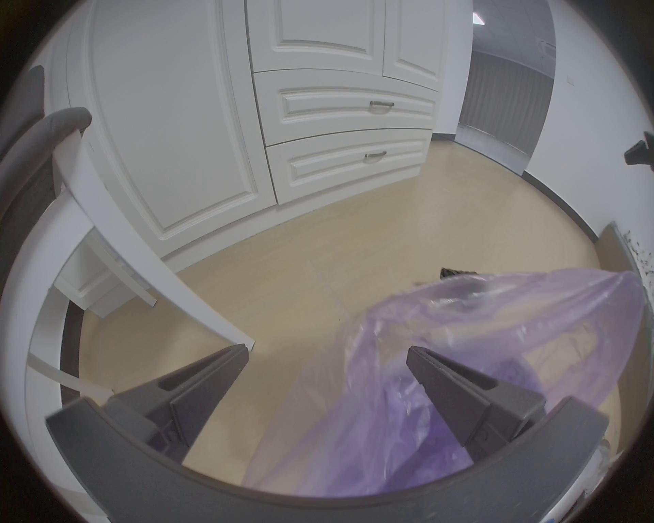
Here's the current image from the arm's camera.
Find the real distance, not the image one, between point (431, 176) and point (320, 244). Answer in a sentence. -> It's about 83.3 cm.
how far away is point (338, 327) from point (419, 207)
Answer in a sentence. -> It's about 57.8 cm.
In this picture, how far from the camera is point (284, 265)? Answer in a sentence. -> I'd estimate 48.6 cm.
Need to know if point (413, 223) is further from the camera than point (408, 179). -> no
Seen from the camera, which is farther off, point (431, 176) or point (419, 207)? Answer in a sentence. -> I'd go with point (431, 176).
